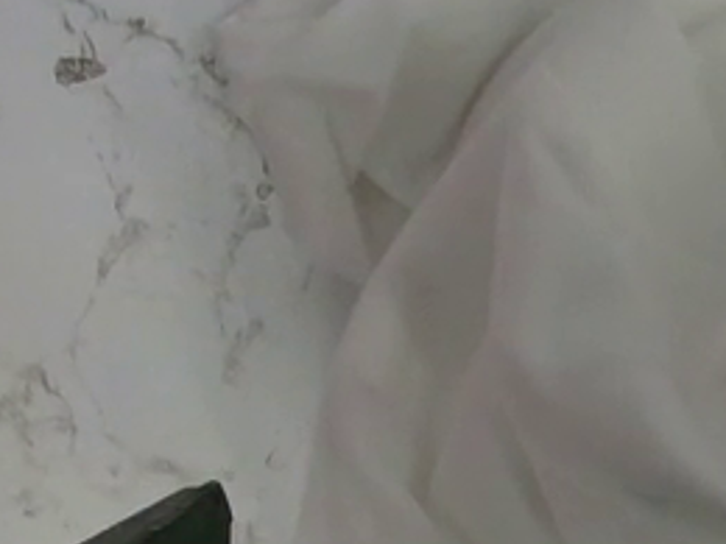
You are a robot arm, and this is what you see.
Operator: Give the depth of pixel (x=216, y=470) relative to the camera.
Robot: Around 25.6 centimeters
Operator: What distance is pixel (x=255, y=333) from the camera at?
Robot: Around 24.9 centimeters
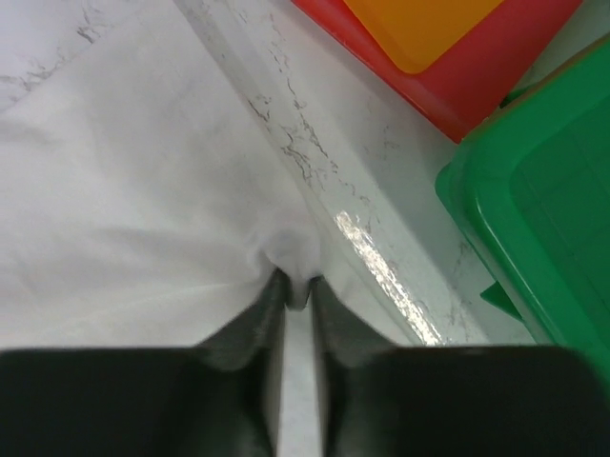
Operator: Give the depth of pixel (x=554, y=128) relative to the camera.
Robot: Around 9.0 centimeters
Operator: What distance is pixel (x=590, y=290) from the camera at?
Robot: Around 15.9 centimeters
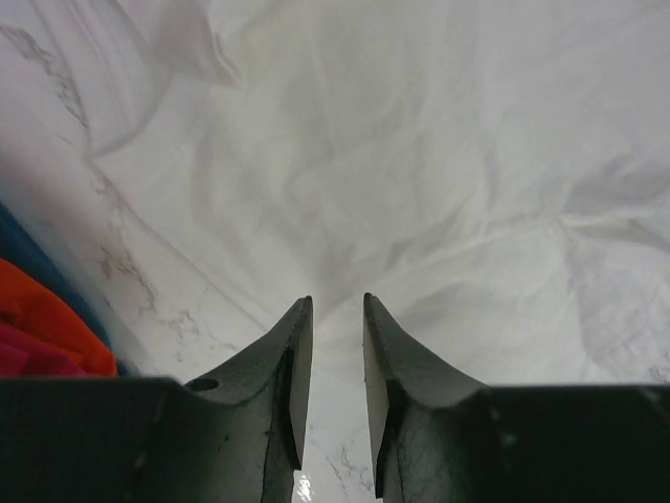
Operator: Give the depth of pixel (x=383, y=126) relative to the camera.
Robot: Around 21.9 centimeters
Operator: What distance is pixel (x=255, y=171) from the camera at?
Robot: Around 22.5 centimeters
